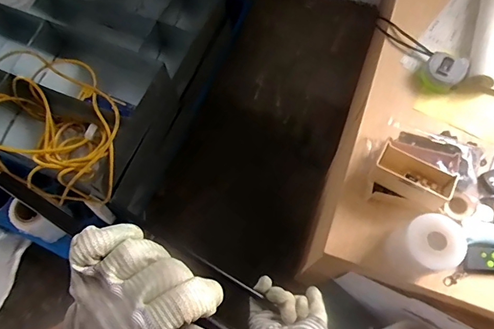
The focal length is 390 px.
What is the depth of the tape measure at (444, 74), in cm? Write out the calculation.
Opposite edges: (418, 71), (467, 71)
Physical size ~ 8.7 cm
Size in the image = 467 - 418 = 49 px
Distance = focal length * physical size / size in the image = 390 * 8.7 / 49 = 69.2 cm
